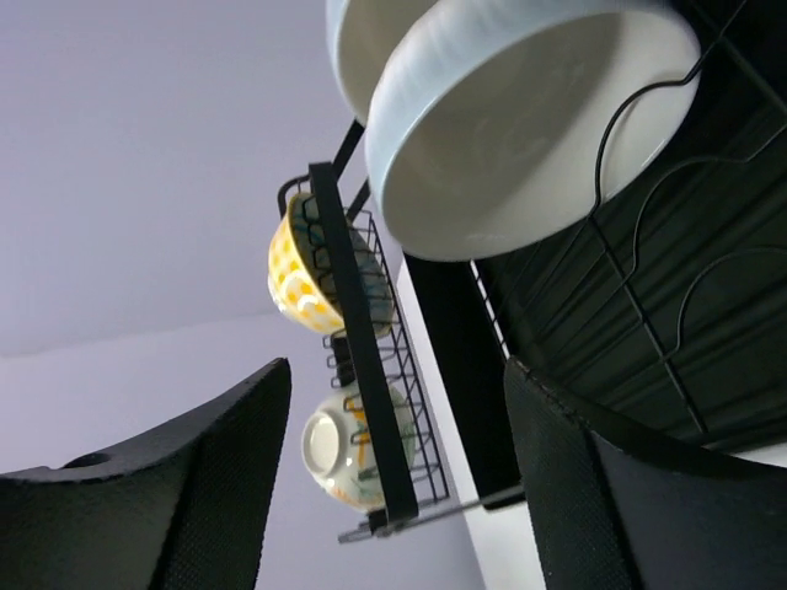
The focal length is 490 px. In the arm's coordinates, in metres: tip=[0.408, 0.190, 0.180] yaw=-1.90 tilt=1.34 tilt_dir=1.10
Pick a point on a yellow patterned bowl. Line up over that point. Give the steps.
Yellow patterned bowl: at (301, 288)
Going straight down, the gripper lands at: (780, 290)
Error right in the picture ~ -0.154 m
Error up in the picture ~ -0.093 m
Picture right, in the arm's axes = (cos(yaw), sin(yaw)) = (cos(-1.90), sin(-1.90)) = (-0.323, -0.946)
Picture up, in the arm's axes = (-sin(yaw), cos(yaw)) = (0.946, -0.323)
Move = error right * picture right + error up * picture up = -0.154 * (-0.323, -0.946) + (-0.093) * (0.946, -0.323) = (-0.038, 0.176) m
Target = tip + move = (0.408, 0.190) + (-0.038, 0.176) = (0.370, 0.366) m
Length of the move = sqrt((-0.038)**2 + 0.176**2) = 0.180 m
Lined up before the move (within 0.02 m)? 0.180 >= 0.02, so no
